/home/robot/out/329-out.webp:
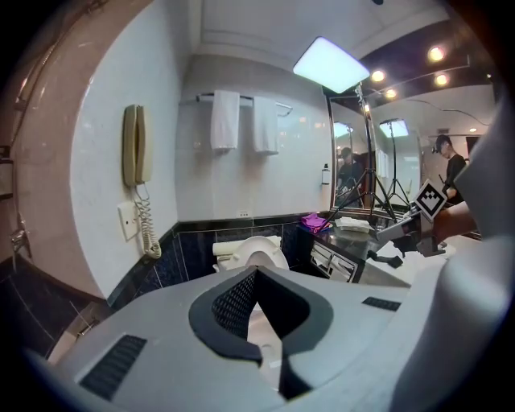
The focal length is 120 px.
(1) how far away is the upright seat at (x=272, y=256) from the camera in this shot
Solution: It's about 589 mm away.
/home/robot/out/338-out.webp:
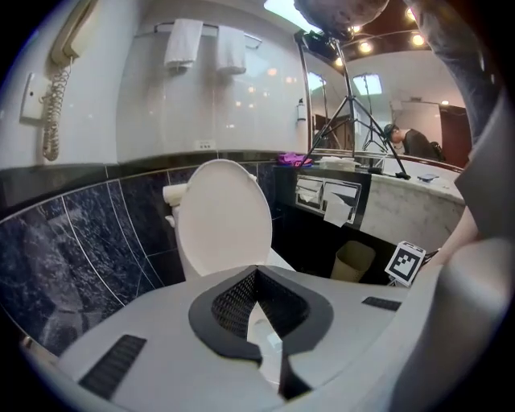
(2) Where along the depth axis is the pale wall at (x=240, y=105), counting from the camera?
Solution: 534 mm.
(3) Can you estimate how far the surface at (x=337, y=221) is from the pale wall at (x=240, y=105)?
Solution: Estimated: 735 mm.
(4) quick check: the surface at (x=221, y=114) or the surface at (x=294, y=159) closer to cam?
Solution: The surface at (x=221, y=114) is nearer.
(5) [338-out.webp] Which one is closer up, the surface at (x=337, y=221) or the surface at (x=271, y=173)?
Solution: the surface at (x=337, y=221)
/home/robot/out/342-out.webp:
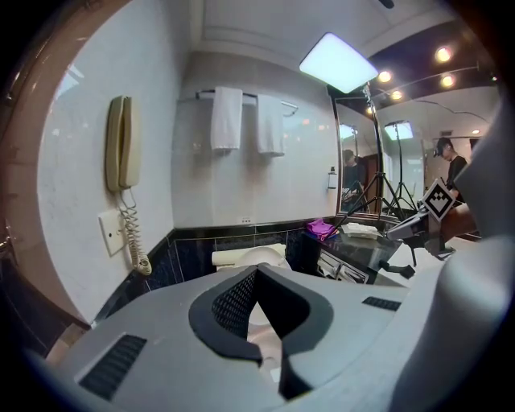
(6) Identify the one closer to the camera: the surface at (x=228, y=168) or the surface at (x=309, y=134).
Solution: Going with the surface at (x=228, y=168).
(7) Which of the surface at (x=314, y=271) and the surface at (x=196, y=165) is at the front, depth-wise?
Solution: Closer: the surface at (x=196, y=165)
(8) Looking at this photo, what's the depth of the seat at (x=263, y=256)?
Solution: I'd estimate 544 mm.
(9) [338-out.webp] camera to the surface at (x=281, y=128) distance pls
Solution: It's about 698 mm away.
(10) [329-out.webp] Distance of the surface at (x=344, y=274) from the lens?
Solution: That's 487 mm.
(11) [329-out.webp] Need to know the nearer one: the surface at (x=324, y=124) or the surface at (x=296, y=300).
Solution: The surface at (x=296, y=300), I think.
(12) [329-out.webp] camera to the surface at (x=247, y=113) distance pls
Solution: That's 656 mm.
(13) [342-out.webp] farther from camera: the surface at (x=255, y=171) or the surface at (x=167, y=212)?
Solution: The surface at (x=255, y=171) is the more distant one.
